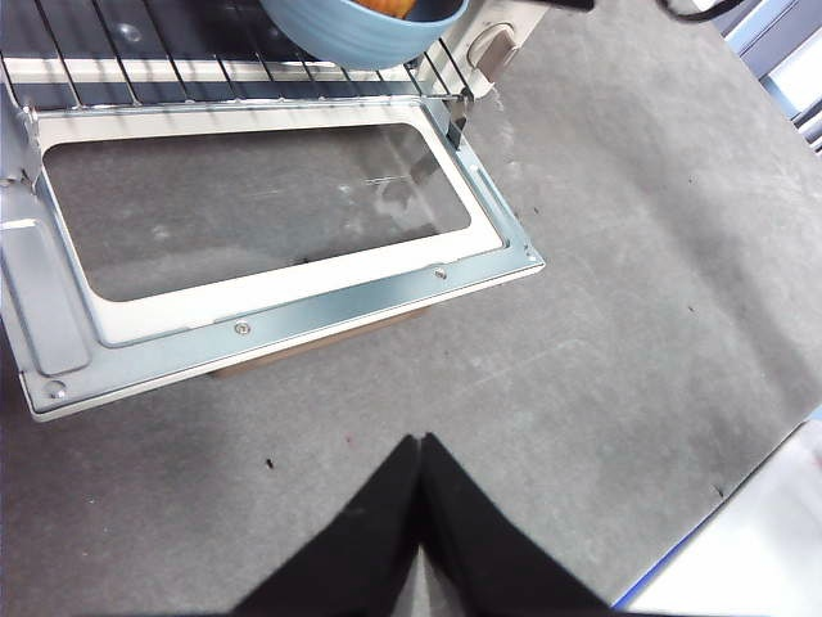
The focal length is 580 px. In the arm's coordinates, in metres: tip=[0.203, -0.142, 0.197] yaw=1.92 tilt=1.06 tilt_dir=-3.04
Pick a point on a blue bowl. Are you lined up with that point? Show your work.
Blue bowl: pixel (343, 32)
Where the gripper would land if it went straight down: (256, 607)
Gap right in the picture: about -0.024 m (as if seen from straight overhead; perspective puts the point's pixel right of the landing spot)
Gap up in the picture: about 0.221 m
Picture right, in the arm's axes = (cos(yaw), sin(yaw)) = (cos(1.92), sin(1.92)) = (-0.342, 0.940)
Picture up, in the arm's axes = (-sin(yaw), cos(yaw)) = (-0.940, -0.342)
Move = gap right * picture right + gap up * picture up = -0.024 * (-0.342, 0.940) + 0.221 * (-0.940, -0.342) = (-0.200, -0.098) m
New position = tip + move = (0.203, -0.142) + (-0.200, -0.098) = (0.003, -0.240) m
Length of the move = sqrt((-0.200)^2 + (-0.098)^2) = 0.223 m
Lined up (within 0.02 m)? 0.223 >= 0.02, so no
